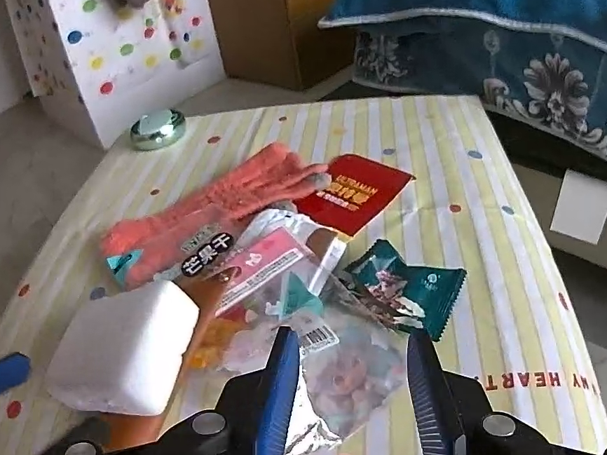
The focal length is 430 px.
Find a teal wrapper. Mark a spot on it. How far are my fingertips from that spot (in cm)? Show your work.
Where the fingertips would meet: pixel (356, 355), depth ≈ 12.9 cm
Teal wrapper: pixel (404, 288), depth ≈ 25.5 cm
Forward = object depth - fingertip depth = 25.5 - 12.9 = 12.6 cm
Right of the fingertips ≈ 2.9 cm
Down from the fingertips ≈ -0.6 cm
Straight-line distance = √(forward² + right² + down²) = √(12.6² + 2.9² + (-0.6)²) = 12.9 cm
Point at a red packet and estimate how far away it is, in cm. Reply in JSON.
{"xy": [358, 195], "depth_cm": 34.2}
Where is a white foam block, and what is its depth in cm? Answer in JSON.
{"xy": [123, 345], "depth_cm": 18.5}
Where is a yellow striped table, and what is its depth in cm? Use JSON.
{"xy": [528, 265], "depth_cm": 28.5}
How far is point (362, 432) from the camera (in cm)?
20.6
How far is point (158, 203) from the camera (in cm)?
36.7
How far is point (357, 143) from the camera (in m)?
0.41
